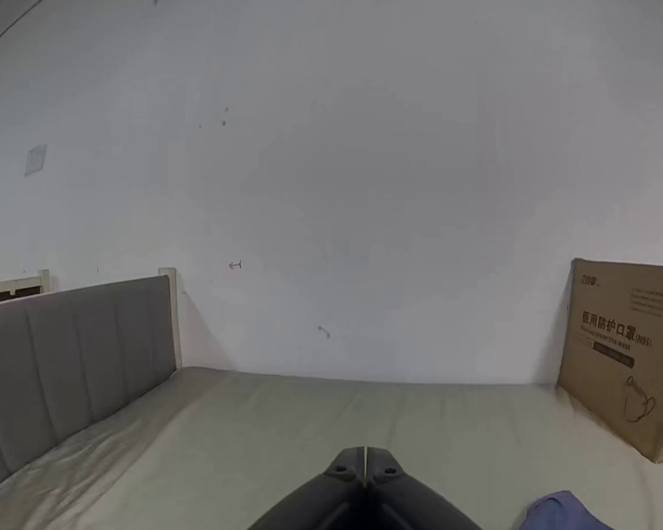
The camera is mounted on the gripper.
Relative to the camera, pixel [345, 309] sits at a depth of 111.2cm.
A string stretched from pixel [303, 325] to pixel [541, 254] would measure 90.8cm.
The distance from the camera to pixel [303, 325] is 113.2cm.
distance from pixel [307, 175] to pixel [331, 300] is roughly 44.8cm
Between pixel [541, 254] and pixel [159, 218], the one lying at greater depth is pixel [159, 218].
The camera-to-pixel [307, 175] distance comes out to 111.8cm.
